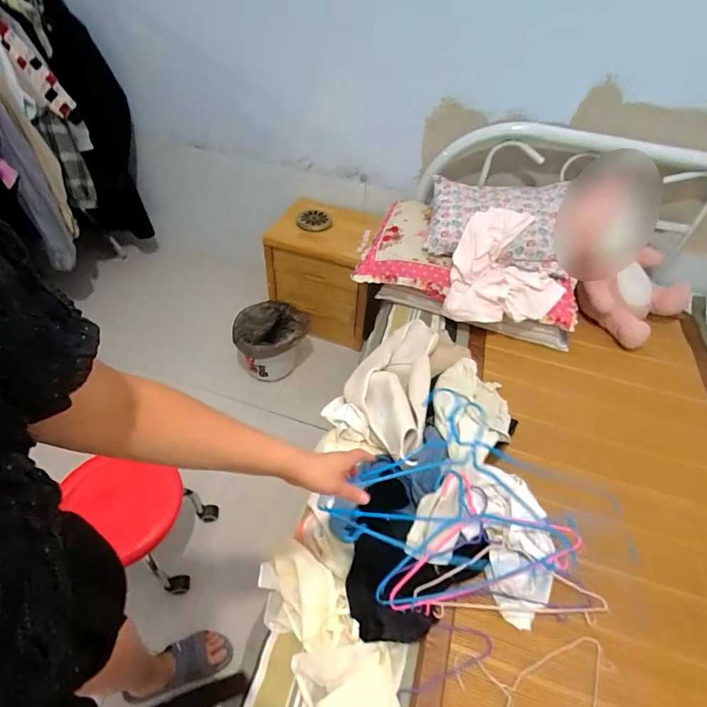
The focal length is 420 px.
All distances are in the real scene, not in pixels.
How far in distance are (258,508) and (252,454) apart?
40.36 inches

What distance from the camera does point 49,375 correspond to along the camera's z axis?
0.30m

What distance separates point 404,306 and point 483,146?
0.61 metres

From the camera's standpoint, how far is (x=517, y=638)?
0.86 m

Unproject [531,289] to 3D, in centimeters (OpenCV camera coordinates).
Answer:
(59.5, -21.2, 138.9)

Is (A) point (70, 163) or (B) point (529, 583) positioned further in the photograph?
(A) point (70, 163)

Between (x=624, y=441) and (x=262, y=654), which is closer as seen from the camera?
(x=262, y=654)

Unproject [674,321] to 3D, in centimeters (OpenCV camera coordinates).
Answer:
(119.9, -11.8, 155.4)

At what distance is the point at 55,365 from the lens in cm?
30.6

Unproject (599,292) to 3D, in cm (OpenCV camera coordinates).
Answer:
(90.3, -22.3, 152.5)

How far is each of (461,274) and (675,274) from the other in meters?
0.90

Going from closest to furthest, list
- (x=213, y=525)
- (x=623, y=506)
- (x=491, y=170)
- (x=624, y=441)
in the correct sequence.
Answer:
(x=623, y=506)
(x=624, y=441)
(x=213, y=525)
(x=491, y=170)

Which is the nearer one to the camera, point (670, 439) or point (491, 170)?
point (670, 439)

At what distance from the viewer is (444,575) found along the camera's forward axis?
0.90 m

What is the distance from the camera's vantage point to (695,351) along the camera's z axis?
1.50m

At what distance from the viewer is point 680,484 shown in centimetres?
113.3

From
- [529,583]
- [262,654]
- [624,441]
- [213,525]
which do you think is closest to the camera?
[262,654]

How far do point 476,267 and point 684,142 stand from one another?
0.78 m

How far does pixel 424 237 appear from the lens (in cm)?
149.2

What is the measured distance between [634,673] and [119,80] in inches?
112.97

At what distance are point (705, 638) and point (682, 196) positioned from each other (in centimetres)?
128.6

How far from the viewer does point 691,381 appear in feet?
4.61

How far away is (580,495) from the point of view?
1.09 metres
